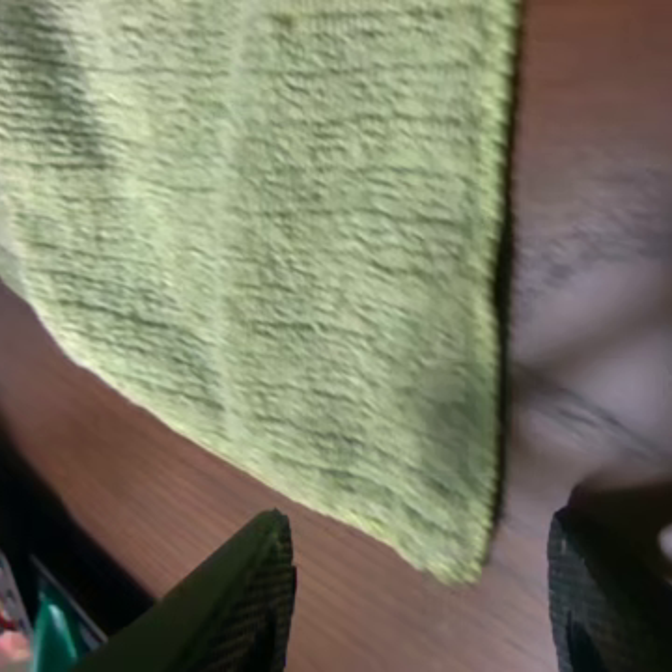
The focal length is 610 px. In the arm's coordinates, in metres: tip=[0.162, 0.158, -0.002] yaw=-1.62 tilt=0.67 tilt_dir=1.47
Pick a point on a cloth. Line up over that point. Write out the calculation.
Cloth: pixel (211, 165)
Going straight down, the gripper lands at: (464, 511)
Offset right in the image ≈ -0.062 m
Offset up in the image ≈ 0.053 m
Image right, in the arm's axes = (cos(yaw), sin(yaw)) = (cos(-1.62), sin(-1.62)) = (-0.049, -0.999)
Image up, in the arm's axes = (-sin(yaw), cos(yaw)) = (0.999, -0.049)
Move = offset right · image right + offset up · image up = -0.062 · (-0.049, -0.999) + 0.053 · (0.999, -0.049) = (0.056, 0.059) m
Goal = tip + move = (0.162, 0.158) + (0.056, 0.059) = (0.218, 0.217) m
Length of the move = √(0.056² + 0.059²) = 0.081 m
Lined up already (within 0.02 m)? 0.081 ≥ 0.02, so no
